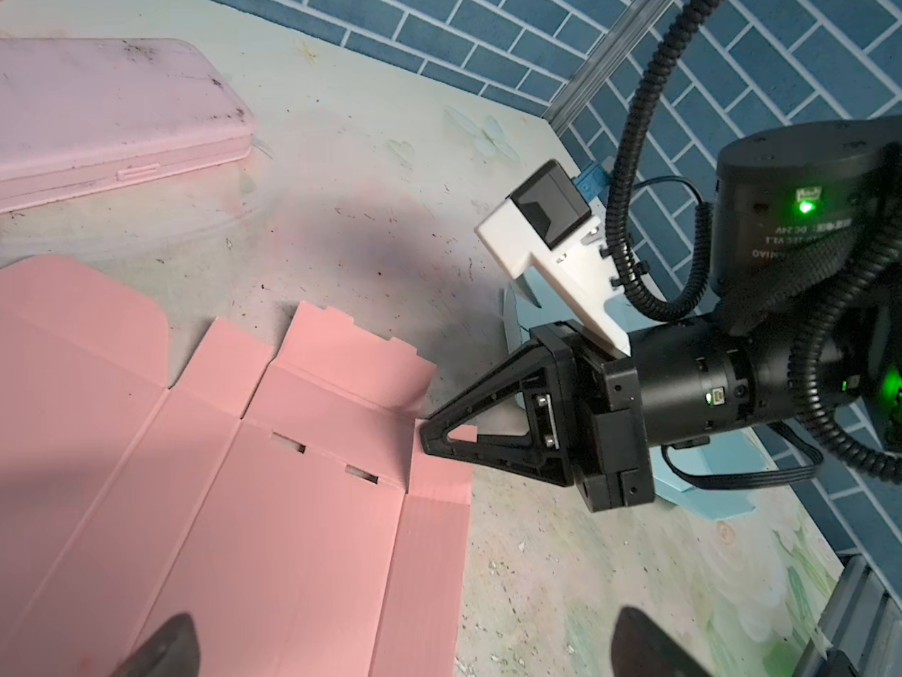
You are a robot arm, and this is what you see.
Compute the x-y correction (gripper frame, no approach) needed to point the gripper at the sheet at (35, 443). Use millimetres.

Left 160 mm / down 39 mm.

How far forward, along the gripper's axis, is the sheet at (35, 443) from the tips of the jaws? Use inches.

About 4.5 in.

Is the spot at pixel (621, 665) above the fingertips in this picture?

No.

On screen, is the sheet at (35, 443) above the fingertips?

Yes.

